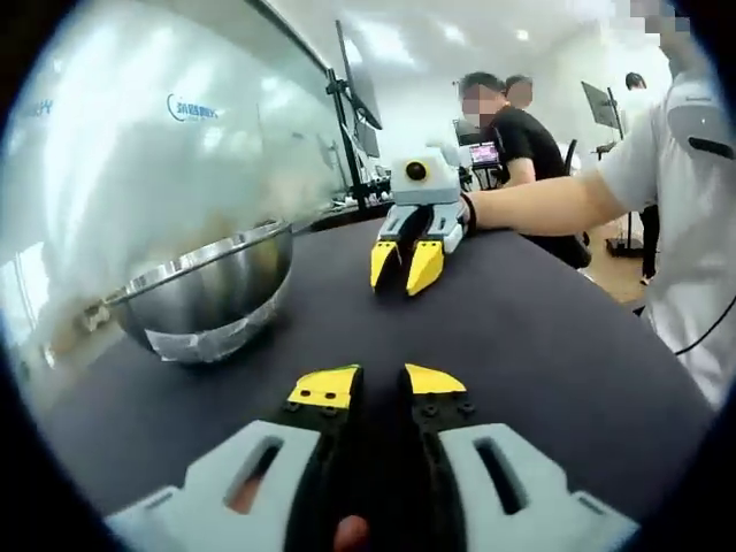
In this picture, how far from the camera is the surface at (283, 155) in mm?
Approximately 1158 millimetres
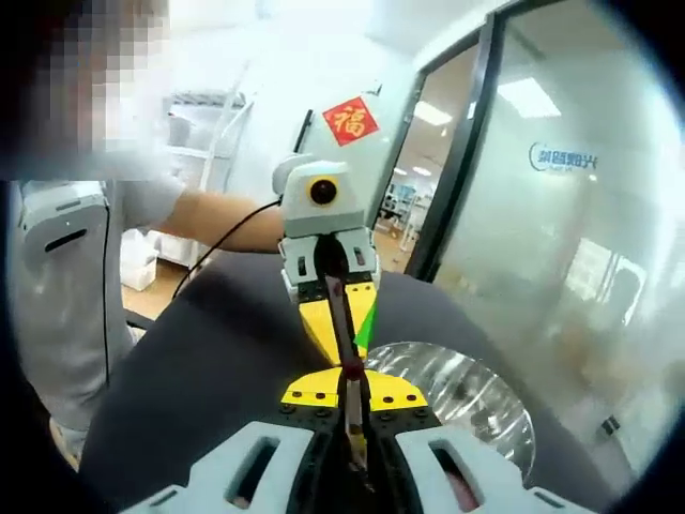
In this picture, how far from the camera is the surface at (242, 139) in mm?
Approximately 1604 millimetres
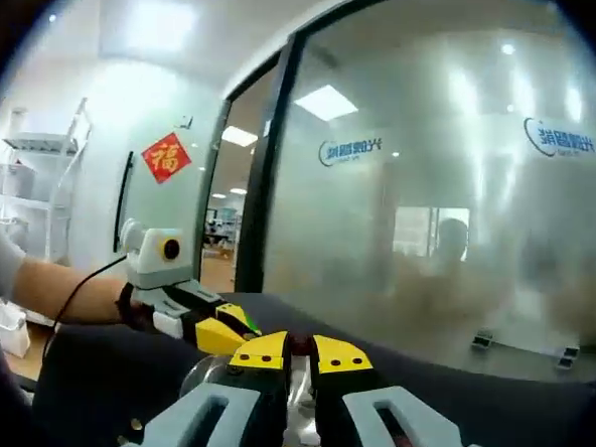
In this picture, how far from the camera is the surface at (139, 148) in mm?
Approximately 1358 millimetres
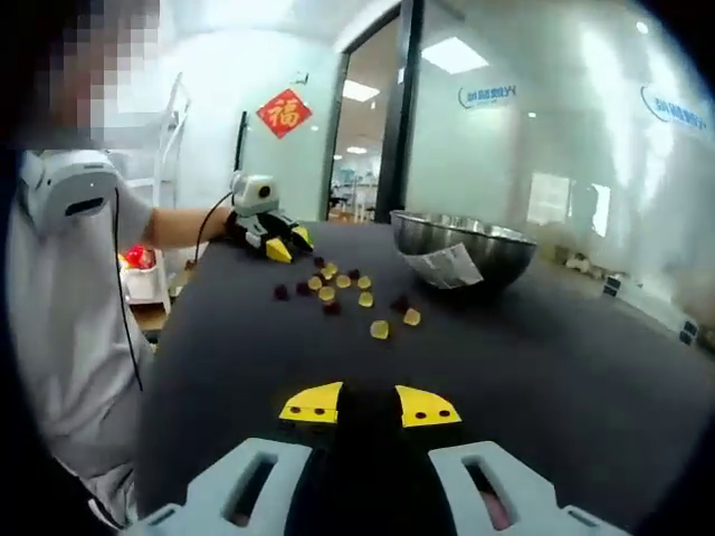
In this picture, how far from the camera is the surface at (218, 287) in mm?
Approximately 222 millimetres
